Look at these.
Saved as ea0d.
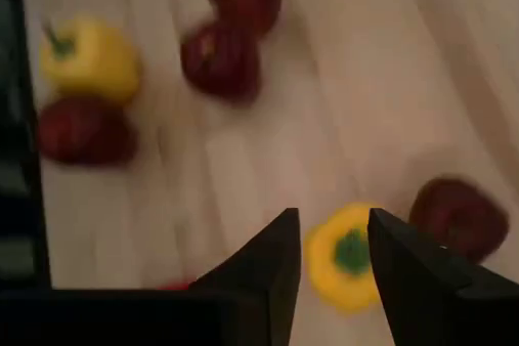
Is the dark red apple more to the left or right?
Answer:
left
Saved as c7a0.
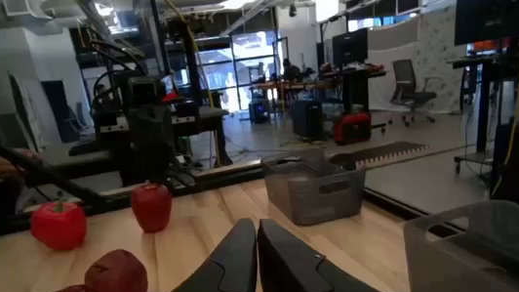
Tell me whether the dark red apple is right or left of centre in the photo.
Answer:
left
